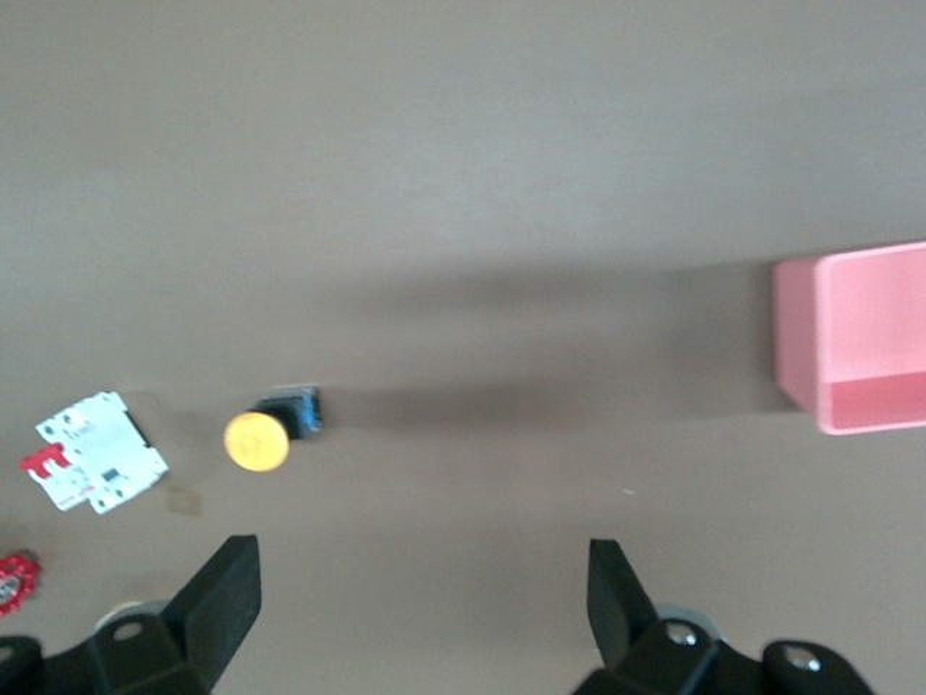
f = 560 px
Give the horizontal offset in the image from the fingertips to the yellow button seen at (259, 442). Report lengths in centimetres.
left: 11.7 cm
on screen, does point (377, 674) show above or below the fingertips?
below
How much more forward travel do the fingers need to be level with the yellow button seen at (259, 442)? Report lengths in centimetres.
18.6 cm
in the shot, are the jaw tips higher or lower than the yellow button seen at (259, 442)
lower
